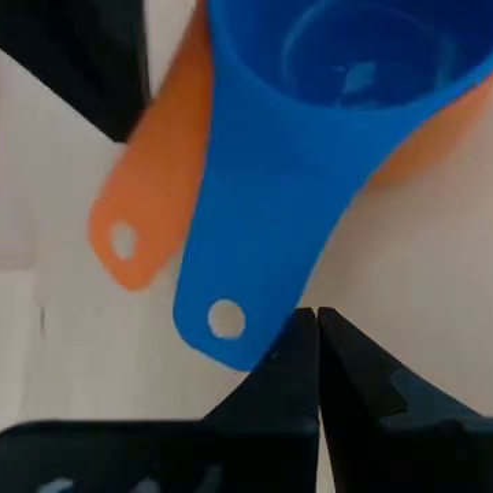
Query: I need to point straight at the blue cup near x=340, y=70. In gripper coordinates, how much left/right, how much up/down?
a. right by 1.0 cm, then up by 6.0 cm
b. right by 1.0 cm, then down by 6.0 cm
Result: a. right by 1.0 cm, then up by 6.0 cm
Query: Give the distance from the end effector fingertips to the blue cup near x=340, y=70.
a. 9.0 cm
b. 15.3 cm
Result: a. 9.0 cm
